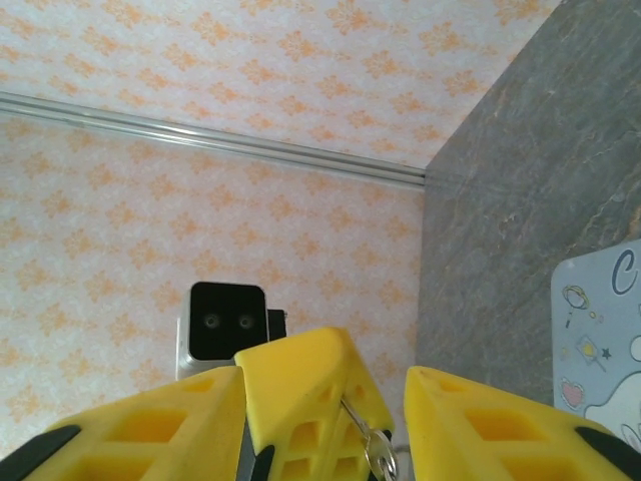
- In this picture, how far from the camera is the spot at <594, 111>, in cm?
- roughly 34.4 cm
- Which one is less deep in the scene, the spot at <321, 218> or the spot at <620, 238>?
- the spot at <620, 238>
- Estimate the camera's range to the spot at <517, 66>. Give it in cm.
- roughly 49.2 cm
